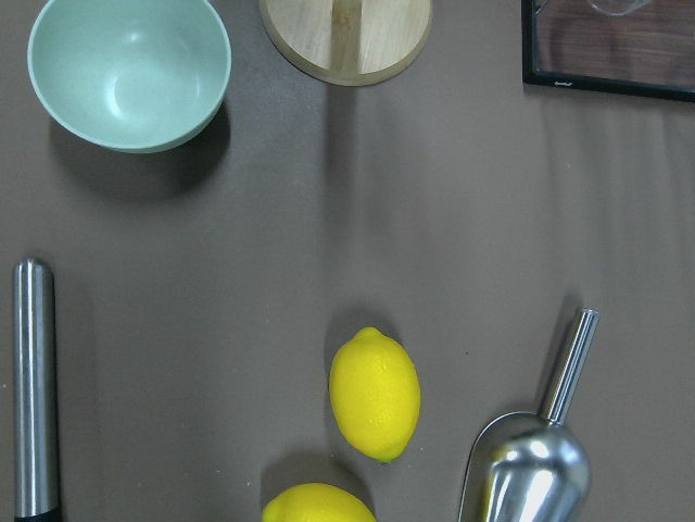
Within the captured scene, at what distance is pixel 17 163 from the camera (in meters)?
0.38

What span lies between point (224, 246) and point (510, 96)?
283mm

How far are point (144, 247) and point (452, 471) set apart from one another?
0.30 m

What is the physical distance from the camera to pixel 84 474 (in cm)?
35.8

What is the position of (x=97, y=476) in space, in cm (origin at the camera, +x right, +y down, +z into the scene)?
(-18.0, 15.6, 35.8)

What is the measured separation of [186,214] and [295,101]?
5.11 inches

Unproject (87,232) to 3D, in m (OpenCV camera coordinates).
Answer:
(-0.198, -0.021, 0.380)

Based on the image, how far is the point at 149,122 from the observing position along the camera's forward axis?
393 mm

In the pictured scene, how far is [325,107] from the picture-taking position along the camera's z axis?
422 millimetres

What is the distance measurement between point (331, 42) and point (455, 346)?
272 millimetres

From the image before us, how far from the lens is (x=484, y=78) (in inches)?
17.61

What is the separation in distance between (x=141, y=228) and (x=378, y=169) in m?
0.19

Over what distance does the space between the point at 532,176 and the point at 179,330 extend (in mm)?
321

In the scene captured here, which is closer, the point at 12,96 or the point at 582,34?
the point at 12,96

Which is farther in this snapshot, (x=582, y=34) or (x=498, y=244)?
(x=582, y=34)

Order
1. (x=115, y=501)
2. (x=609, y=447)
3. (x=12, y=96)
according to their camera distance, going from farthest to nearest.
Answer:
(x=609, y=447) → (x=12, y=96) → (x=115, y=501)

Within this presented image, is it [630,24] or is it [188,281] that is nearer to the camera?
[188,281]

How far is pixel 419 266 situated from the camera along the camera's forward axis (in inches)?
16.31

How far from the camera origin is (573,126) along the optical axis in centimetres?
45.4

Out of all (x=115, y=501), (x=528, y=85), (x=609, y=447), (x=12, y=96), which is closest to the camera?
(x=115, y=501)

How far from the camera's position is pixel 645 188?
455 millimetres

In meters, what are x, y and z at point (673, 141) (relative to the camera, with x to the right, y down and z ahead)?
(0.303, -0.110, 0.467)

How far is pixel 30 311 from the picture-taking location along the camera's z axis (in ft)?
1.15
